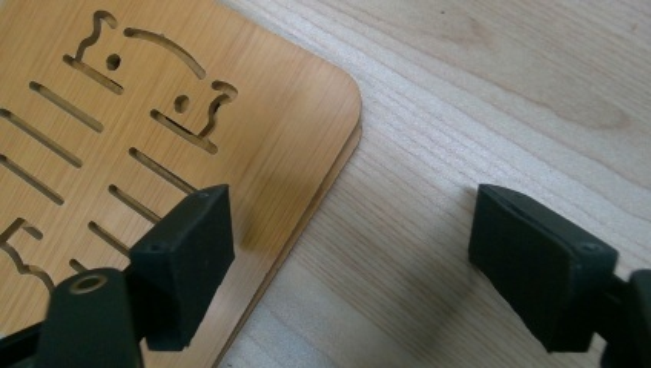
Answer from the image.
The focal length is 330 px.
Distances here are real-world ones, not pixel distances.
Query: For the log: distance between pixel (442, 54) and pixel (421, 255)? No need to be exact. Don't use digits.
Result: Six centimetres
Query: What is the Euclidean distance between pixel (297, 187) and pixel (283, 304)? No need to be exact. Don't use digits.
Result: Four centimetres
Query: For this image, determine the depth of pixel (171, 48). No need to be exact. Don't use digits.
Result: Eleven centimetres
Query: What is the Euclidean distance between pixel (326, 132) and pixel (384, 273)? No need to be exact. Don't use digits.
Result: Five centimetres
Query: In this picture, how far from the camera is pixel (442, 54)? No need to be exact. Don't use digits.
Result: Eleven centimetres
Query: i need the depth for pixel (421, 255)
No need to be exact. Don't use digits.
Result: Eleven centimetres
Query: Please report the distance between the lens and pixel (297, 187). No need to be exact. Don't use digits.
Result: Ten centimetres
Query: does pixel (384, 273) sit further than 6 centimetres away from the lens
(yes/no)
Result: Yes
